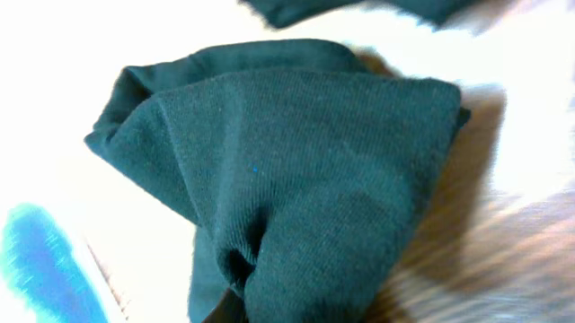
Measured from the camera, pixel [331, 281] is 68 mm away.
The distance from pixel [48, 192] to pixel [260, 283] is 402 mm.
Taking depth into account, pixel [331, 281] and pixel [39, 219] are 396 mm apart.
